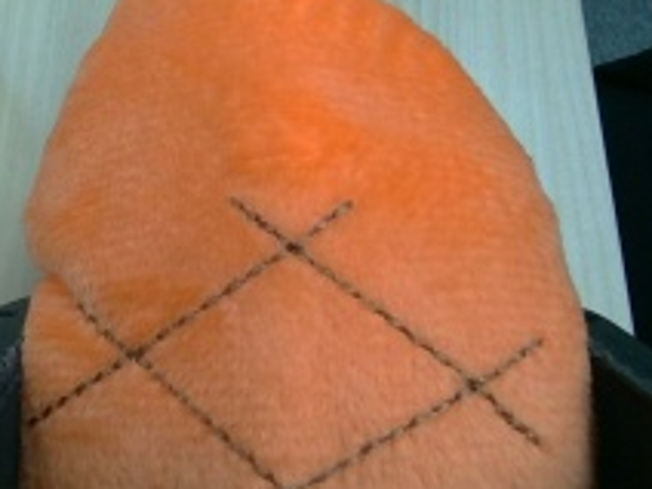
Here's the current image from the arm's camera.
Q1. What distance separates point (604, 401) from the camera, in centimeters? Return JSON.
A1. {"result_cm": 7.8}

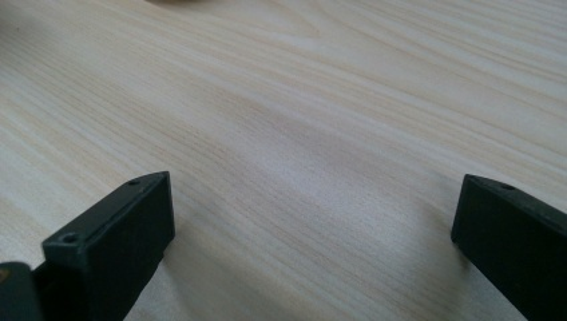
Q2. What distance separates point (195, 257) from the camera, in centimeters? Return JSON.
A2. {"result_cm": 9.5}

